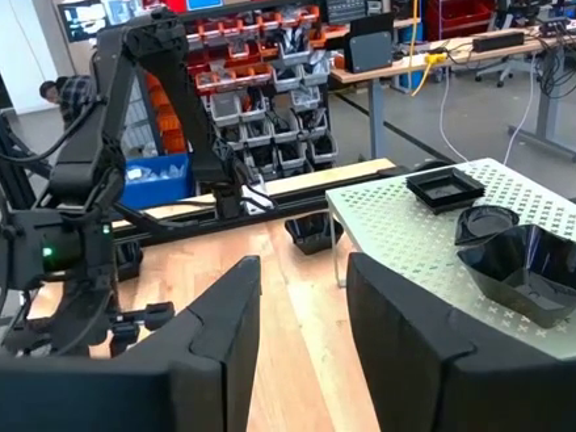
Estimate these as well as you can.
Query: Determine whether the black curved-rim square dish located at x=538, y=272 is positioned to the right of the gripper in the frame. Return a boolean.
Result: True
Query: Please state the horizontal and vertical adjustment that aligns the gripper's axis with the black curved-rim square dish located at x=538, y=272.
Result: Go 22.4 centimetres to the right and 12.7 centimetres down.
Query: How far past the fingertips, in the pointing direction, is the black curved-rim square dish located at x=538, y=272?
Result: About 21.3 centimetres, forward only.
